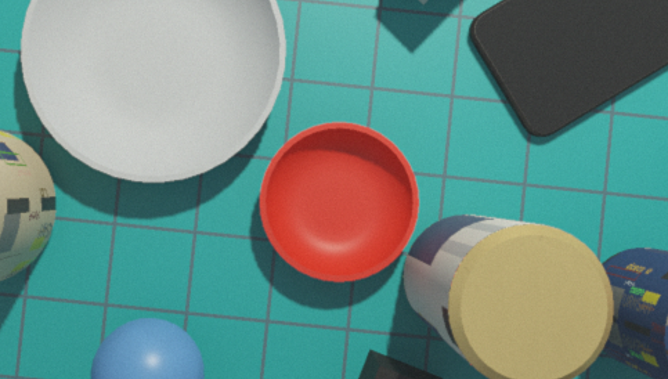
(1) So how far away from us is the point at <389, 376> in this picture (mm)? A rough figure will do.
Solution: In this image, the depth of the point at <389, 376> is roughly 412 mm.
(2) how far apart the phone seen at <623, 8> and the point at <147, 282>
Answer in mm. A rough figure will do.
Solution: The real-world distance between the phone seen at <623, 8> and the point at <147, 282> is approximately 294 mm.
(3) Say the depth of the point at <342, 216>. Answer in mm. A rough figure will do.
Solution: The distance between the lens and the point at <342, 216> is 448 mm.
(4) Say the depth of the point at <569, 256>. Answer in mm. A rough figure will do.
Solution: The distance between the lens and the point at <569, 256> is 336 mm.
